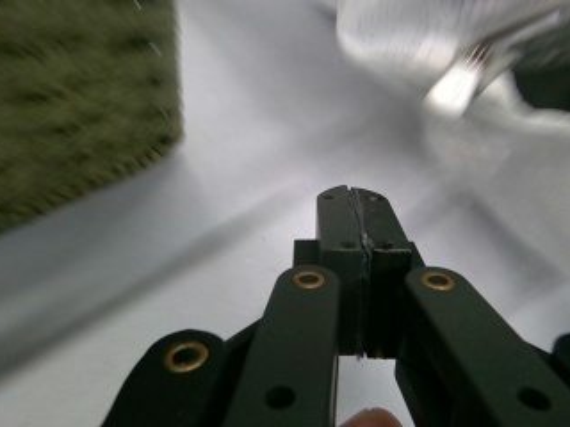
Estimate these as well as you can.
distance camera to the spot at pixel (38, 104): 8.7cm
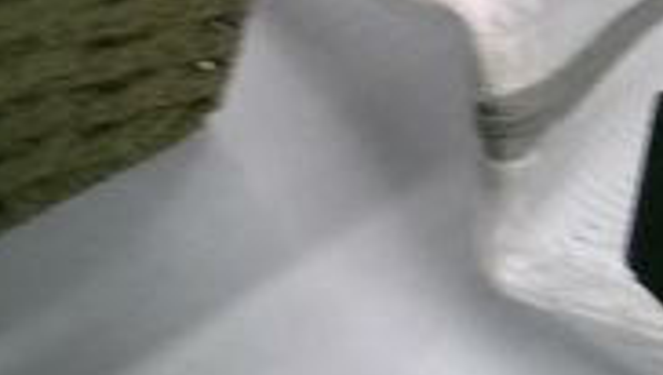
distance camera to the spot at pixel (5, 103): 11.9cm
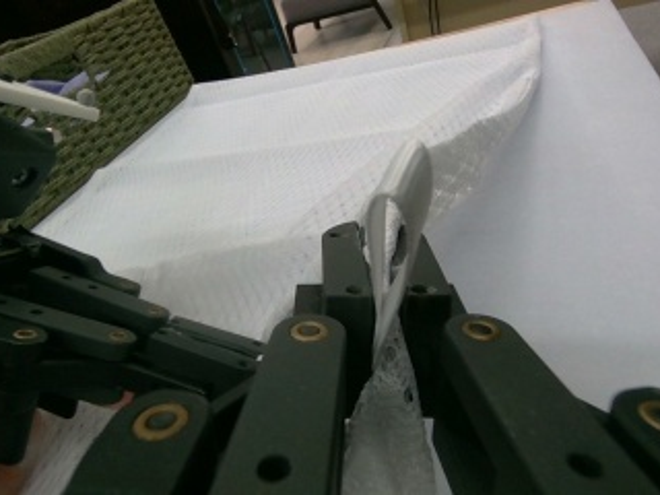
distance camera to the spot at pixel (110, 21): 47.2cm
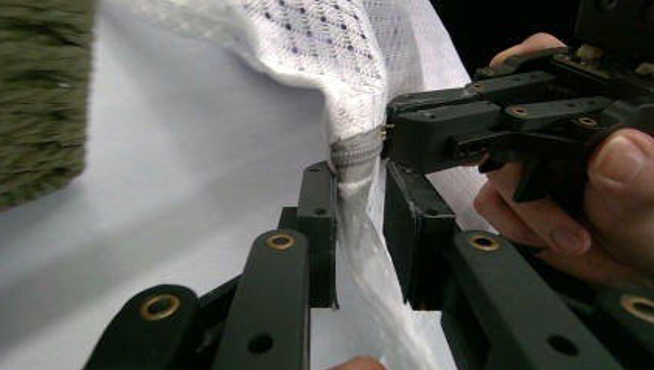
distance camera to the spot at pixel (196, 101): 16.1cm
